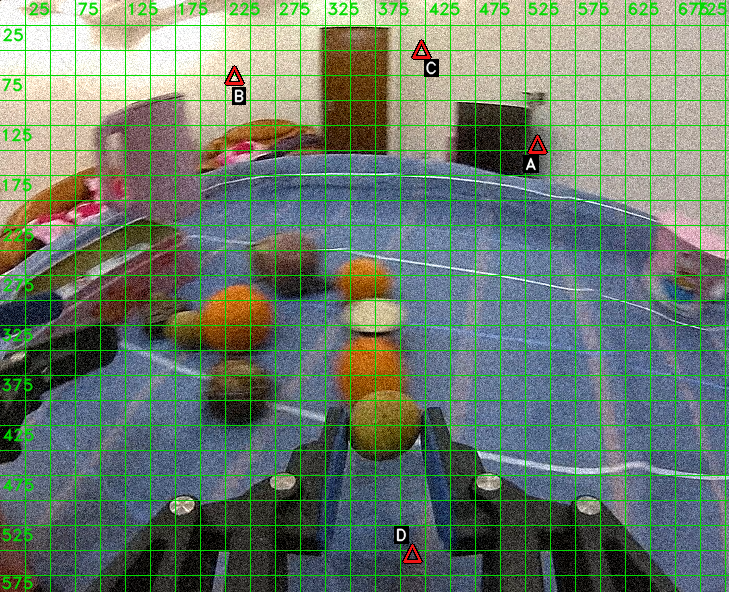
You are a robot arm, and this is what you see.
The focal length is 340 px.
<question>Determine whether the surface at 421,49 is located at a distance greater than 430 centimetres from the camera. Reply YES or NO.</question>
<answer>NO</answer>
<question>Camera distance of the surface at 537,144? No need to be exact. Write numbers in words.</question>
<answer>One hundred forty-three centimetres</answer>
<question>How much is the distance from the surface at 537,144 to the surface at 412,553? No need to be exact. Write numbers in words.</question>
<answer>One hundred eighty-one centimetres</answer>
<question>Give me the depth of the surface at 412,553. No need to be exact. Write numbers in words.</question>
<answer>Ten centimetres</answer>
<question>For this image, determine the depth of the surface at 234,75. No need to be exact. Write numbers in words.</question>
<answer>Three hundred thirty-seven centimetres</answer>
